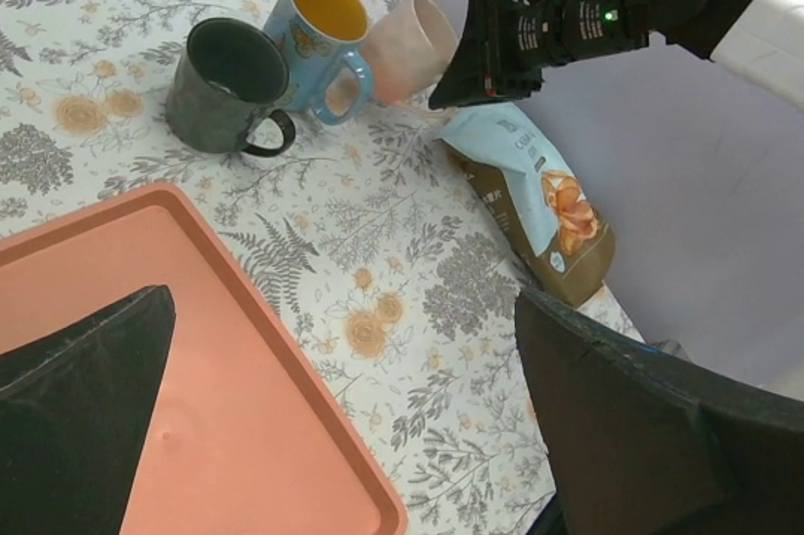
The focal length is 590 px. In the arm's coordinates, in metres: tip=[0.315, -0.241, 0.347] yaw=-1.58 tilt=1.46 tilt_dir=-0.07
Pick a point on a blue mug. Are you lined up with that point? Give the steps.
Blue mug: pixel (308, 29)
Where the gripper would land, going straight down: (100, 484)
Error right in the image: about 0.070 m
Error up in the image: about 0.363 m
Image right, in the arm's axes = (cos(yaw), sin(yaw)) = (cos(-1.58), sin(-1.58)) = (-0.009, -1.000)
Image up, in the arm's axes = (-sin(yaw), cos(yaw)) = (1.000, -0.009)
Move = error right * image right + error up * image up = 0.070 * (-0.009, -1.000) + 0.363 * (1.000, -0.009) = (0.362, -0.073) m
Goal = tip + move = (0.315, -0.241) + (0.362, -0.073) = (0.677, -0.314) m
Length of the move = sqrt(0.362^2 + (-0.073)^2) = 0.369 m
Lined up (within 0.02 m)? 0.369 >= 0.02, so no
